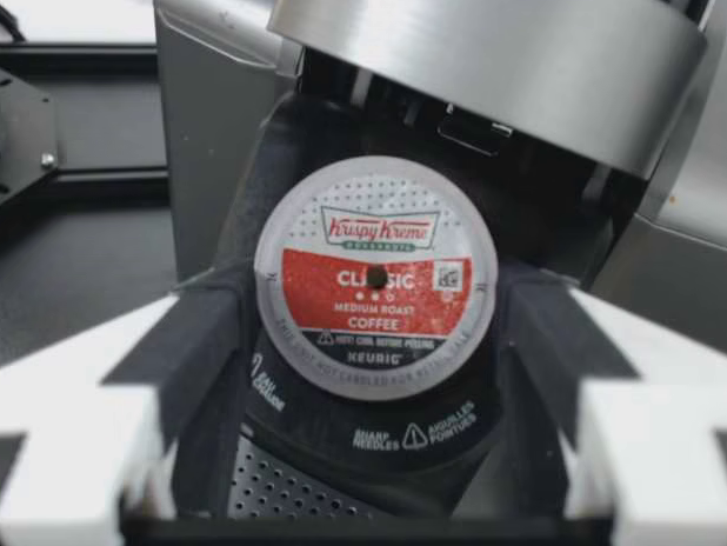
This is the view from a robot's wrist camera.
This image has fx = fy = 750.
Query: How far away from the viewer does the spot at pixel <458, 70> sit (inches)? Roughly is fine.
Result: 6in
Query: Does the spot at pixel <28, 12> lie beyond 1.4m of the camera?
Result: no
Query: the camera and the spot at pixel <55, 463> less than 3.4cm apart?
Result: no
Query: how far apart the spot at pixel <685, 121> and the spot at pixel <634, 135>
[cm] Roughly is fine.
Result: 9cm
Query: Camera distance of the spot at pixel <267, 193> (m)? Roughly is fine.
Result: 0.17m
